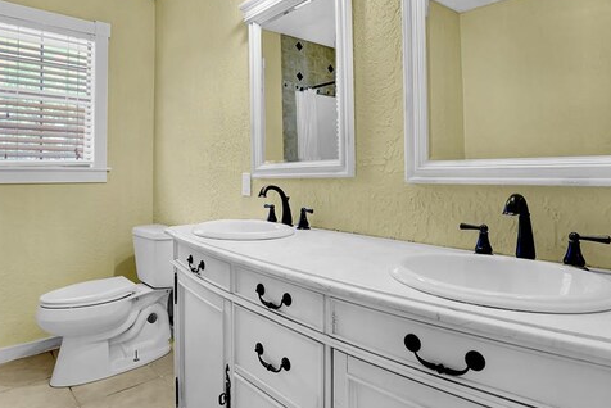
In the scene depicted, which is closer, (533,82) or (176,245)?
(533,82)

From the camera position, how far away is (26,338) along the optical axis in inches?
97.5

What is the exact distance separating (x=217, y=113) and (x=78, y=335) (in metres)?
1.40

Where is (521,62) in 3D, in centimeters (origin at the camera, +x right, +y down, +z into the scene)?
(60, -39, 103)

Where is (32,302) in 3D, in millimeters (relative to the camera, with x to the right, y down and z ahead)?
(-1691, 602, 2487)

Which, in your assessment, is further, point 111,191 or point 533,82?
point 111,191

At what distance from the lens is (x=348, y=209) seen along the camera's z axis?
1.52 m

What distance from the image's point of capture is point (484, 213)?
3.69 feet

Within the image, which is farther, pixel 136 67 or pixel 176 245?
pixel 136 67

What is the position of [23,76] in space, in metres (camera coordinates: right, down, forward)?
(-1.75, -0.80, 2.39)

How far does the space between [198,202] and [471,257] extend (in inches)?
71.7

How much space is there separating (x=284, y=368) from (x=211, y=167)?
1512 mm

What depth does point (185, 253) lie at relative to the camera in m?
1.58

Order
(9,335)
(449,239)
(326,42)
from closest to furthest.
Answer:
1. (449,239)
2. (326,42)
3. (9,335)

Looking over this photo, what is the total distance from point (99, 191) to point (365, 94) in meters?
2.09

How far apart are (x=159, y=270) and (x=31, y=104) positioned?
4.33ft

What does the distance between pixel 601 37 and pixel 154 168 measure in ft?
8.99

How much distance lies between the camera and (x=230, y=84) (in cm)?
212

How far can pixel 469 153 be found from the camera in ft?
3.78

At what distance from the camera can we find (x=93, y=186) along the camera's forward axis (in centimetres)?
266

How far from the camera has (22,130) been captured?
2.41 m

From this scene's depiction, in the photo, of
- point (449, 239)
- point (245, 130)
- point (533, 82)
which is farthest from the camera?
point (245, 130)

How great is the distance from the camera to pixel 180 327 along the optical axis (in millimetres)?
1634
